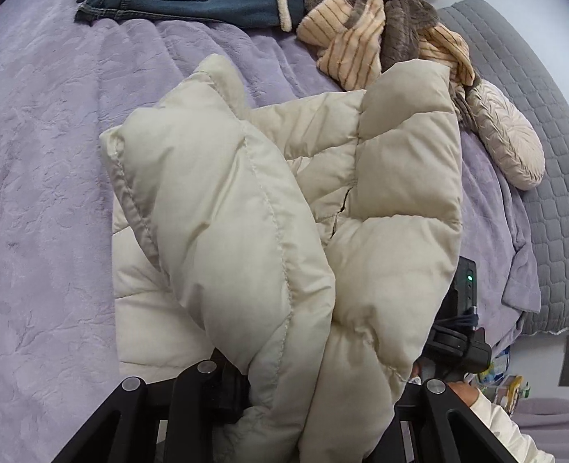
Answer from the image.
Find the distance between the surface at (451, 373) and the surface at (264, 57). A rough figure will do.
about 19 inches
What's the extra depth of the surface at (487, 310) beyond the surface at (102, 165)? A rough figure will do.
about 8 inches
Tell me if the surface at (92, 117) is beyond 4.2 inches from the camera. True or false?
true
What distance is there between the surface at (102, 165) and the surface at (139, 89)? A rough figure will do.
about 4 inches
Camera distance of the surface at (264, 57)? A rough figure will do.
about 13 inches
